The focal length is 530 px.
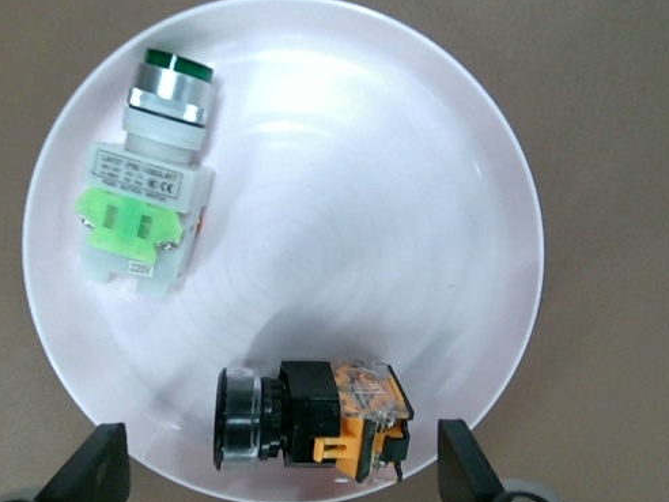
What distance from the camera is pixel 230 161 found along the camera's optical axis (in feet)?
0.643

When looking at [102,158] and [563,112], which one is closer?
[102,158]

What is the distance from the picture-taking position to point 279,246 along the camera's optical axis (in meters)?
0.204

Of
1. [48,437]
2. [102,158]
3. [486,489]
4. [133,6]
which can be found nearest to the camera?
[486,489]

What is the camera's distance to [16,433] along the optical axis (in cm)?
22.0

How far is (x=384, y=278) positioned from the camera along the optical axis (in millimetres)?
207

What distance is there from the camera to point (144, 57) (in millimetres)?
167

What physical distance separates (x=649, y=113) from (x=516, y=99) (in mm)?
51

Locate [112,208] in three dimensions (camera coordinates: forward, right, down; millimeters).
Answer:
(174, -75, -14)

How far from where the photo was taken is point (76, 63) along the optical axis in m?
0.193

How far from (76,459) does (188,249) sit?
83 millimetres

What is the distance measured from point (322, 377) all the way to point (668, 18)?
0.184m

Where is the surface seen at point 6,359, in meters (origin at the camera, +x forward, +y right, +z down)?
(0.214, -0.137, 0.045)

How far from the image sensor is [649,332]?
0.218 m

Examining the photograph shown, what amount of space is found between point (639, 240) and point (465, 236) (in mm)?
71

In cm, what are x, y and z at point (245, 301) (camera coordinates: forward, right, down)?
(20.8, -3.5, 2.0)

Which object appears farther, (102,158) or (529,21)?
(529,21)

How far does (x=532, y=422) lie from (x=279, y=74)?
0.571 feet

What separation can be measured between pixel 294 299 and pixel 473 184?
0.082 meters

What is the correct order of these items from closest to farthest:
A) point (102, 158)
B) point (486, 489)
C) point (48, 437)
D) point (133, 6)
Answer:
point (486, 489) → point (102, 158) → point (133, 6) → point (48, 437)

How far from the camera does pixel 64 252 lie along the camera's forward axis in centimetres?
19.5

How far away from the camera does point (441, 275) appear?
0.679 feet
